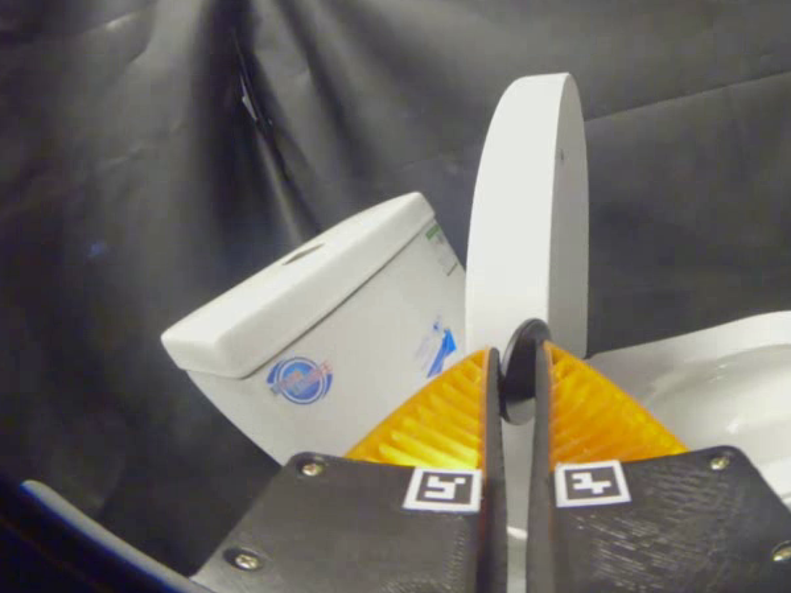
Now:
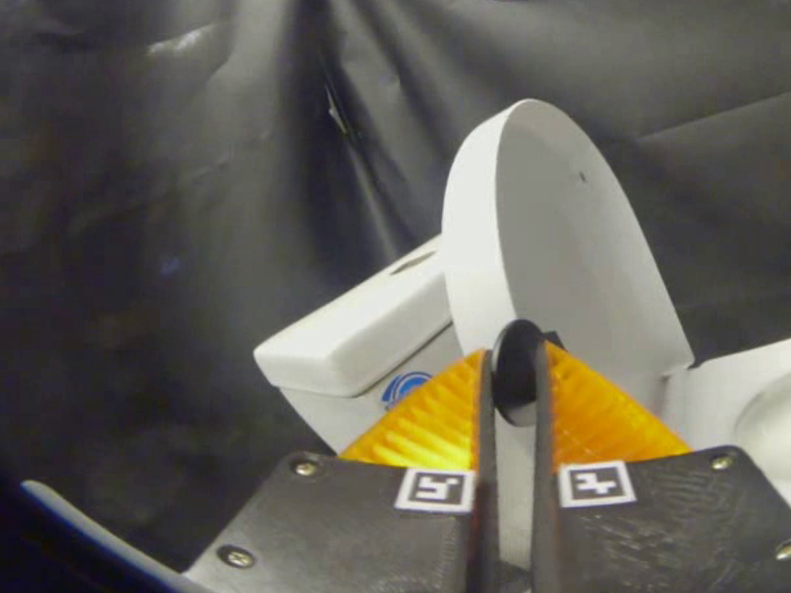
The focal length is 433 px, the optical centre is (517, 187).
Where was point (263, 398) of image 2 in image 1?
[174, 381]
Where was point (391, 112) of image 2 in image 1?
[300, 102]
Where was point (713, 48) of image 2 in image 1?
[616, 48]
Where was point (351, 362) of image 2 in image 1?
[237, 346]
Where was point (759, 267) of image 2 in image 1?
[654, 261]
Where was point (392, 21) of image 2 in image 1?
[308, 10]
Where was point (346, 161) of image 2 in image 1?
[256, 150]
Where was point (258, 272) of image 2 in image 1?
[170, 260]
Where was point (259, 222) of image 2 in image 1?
[171, 211]
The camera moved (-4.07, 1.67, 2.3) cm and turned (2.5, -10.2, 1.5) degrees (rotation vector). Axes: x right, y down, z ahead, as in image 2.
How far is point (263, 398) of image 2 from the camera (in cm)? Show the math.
Same point in image 1: (174, 381)
Lens distortion: too large to triangulate
Depth ≈ 46.8 cm
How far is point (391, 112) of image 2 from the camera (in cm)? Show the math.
Same point in image 1: (300, 102)
Lens distortion: too large to triangulate
Depth ≈ 71.9 cm
